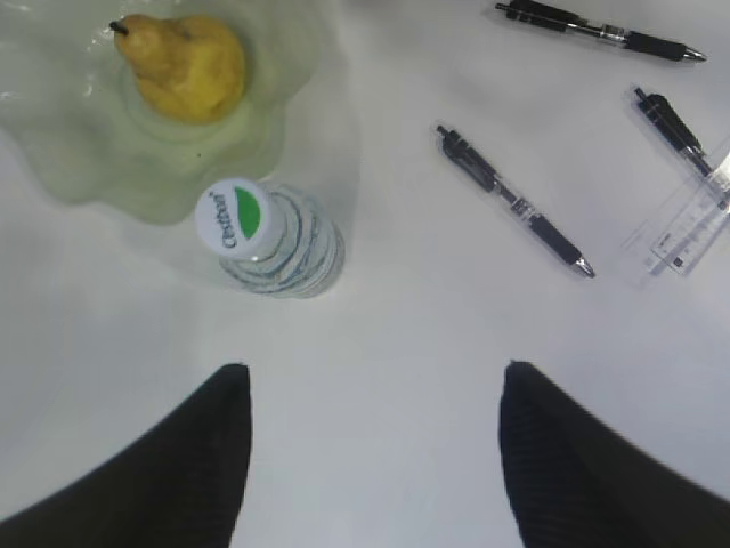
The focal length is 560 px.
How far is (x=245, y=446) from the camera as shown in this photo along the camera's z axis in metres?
0.114

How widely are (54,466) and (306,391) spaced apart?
0.616ft

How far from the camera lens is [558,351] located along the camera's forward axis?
37.9cm

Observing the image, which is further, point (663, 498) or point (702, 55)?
point (702, 55)

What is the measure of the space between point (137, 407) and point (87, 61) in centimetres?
25.2

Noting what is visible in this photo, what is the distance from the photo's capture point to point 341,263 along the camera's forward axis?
0.387 meters

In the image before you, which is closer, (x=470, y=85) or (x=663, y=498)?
(x=663, y=498)

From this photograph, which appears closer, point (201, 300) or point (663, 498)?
point (663, 498)

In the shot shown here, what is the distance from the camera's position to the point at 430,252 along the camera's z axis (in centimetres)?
39.1

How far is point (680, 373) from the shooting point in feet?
1.219

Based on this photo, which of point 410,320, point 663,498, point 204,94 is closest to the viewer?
point 663,498

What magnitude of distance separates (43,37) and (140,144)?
0.092 metres

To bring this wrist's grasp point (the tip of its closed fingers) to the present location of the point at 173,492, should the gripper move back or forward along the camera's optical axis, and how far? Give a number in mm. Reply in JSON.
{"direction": "back", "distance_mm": 44}

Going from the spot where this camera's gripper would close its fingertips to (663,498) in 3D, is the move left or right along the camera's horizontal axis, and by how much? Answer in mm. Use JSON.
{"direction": "right", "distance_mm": 35}

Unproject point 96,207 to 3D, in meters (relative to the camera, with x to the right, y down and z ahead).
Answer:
(-0.197, -0.035, 0.414)

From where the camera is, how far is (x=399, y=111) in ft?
1.317

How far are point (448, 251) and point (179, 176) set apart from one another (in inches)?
7.91

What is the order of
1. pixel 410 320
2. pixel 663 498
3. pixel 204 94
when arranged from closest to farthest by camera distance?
pixel 663 498 < pixel 204 94 < pixel 410 320

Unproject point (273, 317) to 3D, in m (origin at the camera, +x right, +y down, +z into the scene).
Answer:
(-0.065, 0.045, 0.396)

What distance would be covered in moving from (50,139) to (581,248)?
0.365 meters

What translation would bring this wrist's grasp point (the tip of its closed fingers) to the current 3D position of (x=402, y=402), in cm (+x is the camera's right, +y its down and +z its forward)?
(2.2, 6.9, 26.3)

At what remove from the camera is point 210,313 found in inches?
15.74

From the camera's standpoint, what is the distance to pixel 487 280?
1.267 feet

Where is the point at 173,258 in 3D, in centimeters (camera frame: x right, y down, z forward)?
(-13.8, 0.3, 40.6)

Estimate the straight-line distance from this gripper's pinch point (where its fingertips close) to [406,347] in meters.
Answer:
0.269

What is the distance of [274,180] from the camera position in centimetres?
40.5
